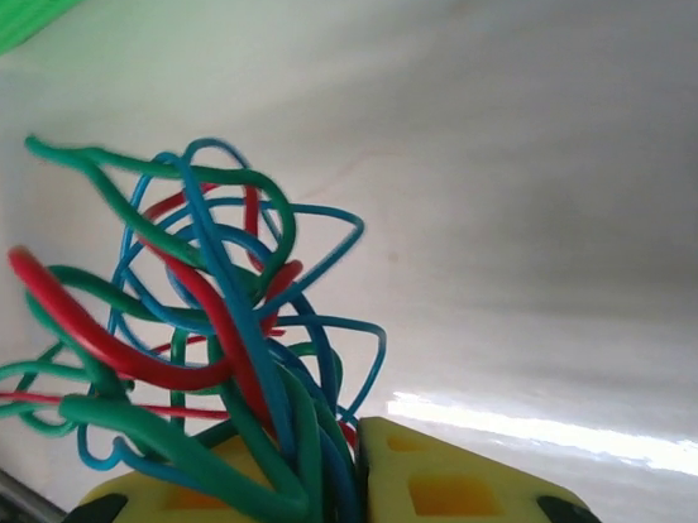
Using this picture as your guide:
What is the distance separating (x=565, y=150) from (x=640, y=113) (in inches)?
0.70

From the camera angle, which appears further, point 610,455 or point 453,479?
point 610,455

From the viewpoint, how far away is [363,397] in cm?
18.0

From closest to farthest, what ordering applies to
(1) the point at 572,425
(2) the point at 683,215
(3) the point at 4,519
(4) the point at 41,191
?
(2) the point at 683,215
(1) the point at 572,425
(4) the point at 41,191
(3) the point at 4,519

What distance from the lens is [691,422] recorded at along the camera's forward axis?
122mm

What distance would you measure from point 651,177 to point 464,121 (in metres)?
0.049

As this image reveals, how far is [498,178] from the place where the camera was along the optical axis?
0.141 metres

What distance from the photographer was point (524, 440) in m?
0.148

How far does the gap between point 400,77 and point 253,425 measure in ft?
0.391

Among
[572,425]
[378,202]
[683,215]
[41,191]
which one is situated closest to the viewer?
[683,215]

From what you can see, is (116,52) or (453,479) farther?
(116,52)

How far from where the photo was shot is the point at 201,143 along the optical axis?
0.206m

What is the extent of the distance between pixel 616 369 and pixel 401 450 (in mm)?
80

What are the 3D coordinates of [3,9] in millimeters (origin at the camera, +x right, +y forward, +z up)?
(-163, 224, 119)

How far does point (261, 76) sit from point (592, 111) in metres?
0.117

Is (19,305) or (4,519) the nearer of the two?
(19,305)

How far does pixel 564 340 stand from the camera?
0.137 m

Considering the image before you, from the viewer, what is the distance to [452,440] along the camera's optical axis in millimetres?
163

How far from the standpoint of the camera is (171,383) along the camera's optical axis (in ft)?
0.219

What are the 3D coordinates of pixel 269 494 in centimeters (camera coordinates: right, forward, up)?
(-0.9, 5.7, -2.7)

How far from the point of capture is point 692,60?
0.112 meters

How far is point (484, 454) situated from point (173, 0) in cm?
21.6

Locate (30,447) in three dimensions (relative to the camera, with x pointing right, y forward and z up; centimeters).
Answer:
(-27.4, 41.1, -16.1)
